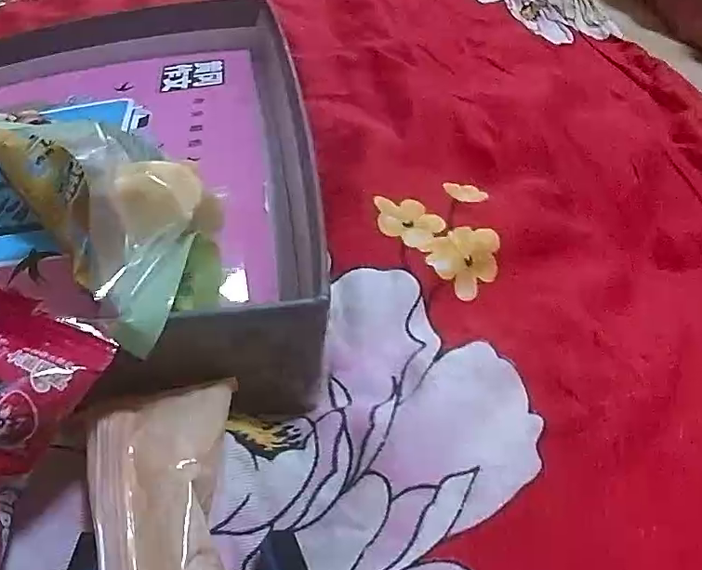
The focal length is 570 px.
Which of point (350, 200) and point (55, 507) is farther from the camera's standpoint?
point (350, 200)

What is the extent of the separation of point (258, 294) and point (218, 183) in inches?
2.33

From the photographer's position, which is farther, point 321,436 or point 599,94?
point 599,94

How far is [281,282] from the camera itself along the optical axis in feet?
0.526

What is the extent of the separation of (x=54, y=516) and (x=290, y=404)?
0.063 meters

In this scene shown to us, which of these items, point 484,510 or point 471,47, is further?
point 471,47

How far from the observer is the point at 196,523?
9.5 cm

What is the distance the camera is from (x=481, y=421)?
0.135 m

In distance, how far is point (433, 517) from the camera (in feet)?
0.387

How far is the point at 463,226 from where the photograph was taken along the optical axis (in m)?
0.191

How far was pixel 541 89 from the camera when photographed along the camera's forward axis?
280mm

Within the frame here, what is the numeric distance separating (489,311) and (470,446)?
0.046 meters

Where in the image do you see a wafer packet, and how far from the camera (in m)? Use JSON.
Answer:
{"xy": [169, 561], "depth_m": 0.087}

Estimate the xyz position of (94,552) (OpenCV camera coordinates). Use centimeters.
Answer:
(-4.6, 4.9, 8.8)

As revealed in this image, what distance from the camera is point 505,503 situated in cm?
12.0

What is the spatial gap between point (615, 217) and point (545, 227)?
45mm

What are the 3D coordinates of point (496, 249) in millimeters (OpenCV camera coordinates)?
(48, -13, 184)

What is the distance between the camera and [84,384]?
102mm

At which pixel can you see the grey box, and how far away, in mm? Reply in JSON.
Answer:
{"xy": [295, 347], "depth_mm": 127}
